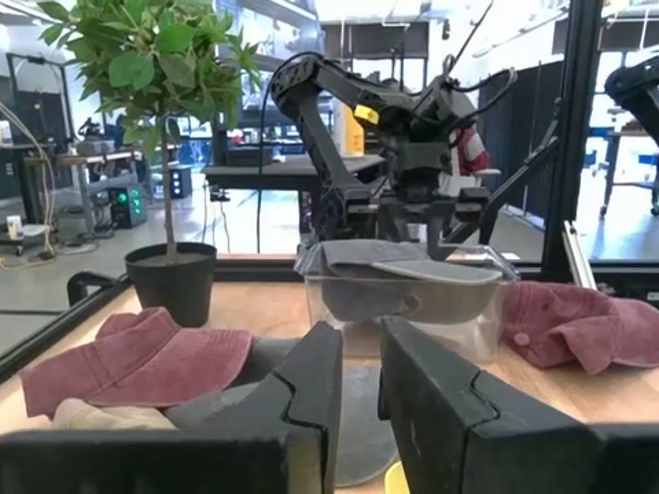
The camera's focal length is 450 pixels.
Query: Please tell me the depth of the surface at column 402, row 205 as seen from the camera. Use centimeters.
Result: 56.0 centimeters
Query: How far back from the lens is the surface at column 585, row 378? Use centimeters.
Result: 48.1 centimeters
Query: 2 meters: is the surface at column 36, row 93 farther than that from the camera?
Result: yes
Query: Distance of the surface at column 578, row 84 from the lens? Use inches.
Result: 27.0 inches
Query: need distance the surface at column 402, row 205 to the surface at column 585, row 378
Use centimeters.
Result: 27.8 centimeters
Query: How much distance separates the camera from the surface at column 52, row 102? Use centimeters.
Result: 442.2 centimeters
